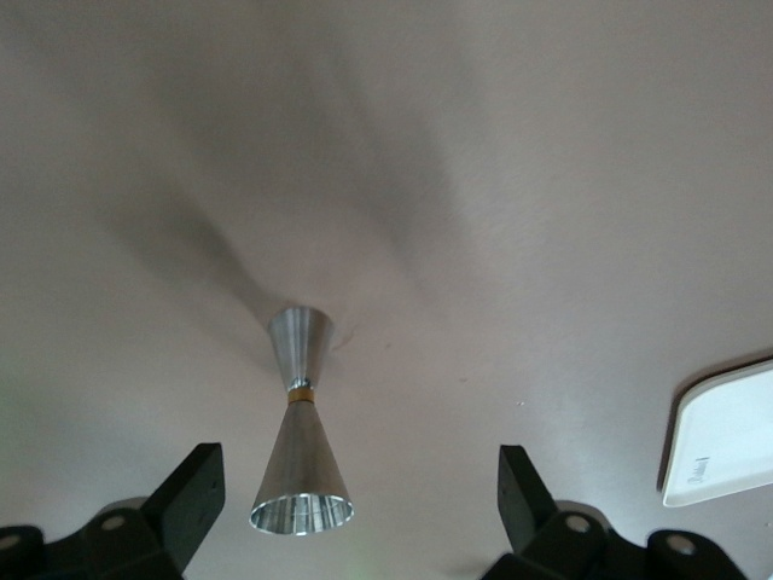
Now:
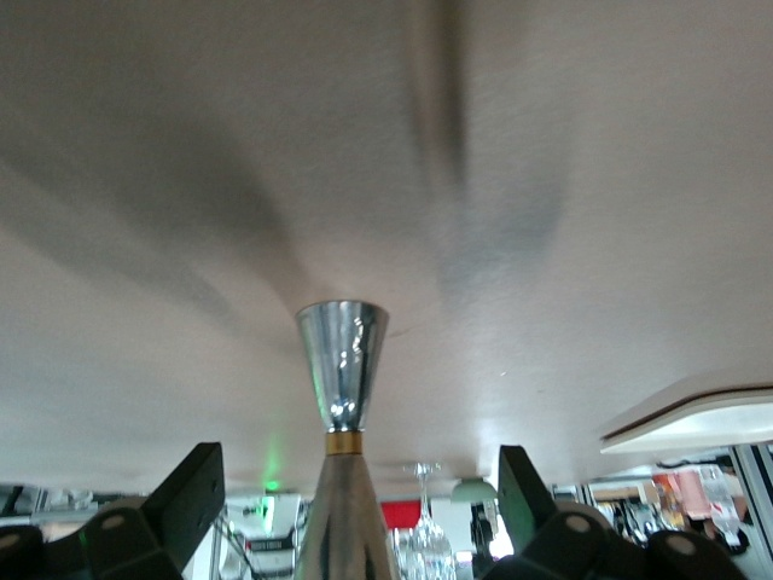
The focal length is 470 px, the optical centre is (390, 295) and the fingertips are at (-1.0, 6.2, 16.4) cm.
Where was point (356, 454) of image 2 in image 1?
[309, 402]
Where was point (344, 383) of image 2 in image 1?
[299, 355]
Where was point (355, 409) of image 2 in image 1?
[307, 370]
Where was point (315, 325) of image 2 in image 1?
[279, 323]
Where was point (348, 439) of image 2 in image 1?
[303, 389]
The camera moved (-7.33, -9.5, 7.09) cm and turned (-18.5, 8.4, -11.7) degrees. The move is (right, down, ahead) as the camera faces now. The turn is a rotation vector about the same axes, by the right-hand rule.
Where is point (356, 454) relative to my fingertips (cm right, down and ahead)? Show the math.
In image 1: (309, 402)
Lens distortion: small
Corrected for the turn = (309, 402) rotated by (18.5, -8.4, 11.7) degrees = (232, 224)
Disparity in y = 224 − 454 = -230 px
Pixels from centre = 224 − 295 = -71 px
Depth = (focal length × move down − pixels from centre × move ahead) ÷ disparity = (470 × (-9.5) − (-71) × 7.09) ÷ (-230) = (-4465 − (-503.39)) ÷ (-230) = -3961.61 ÷ (-230) = 17.2 cm
Right of the camera = (x − centre x) × depth ÷ focal length = (356 − 390) × 17.2 ÷ 470 = -1.2 cm
Down from the camera = (y − centre y) × depth ÷ focal length = (454 − 295) × 17.2 ÷ 470 = 5.8 cm
Offset = (right, down, depth) − fingertips = (-1.2, 5.8, 17.2) − (-1.0, 6.2, 16.4) = (-0.2, -0.4, 0.8) cm
If I closed now, would that point be between the fingertips? maybe
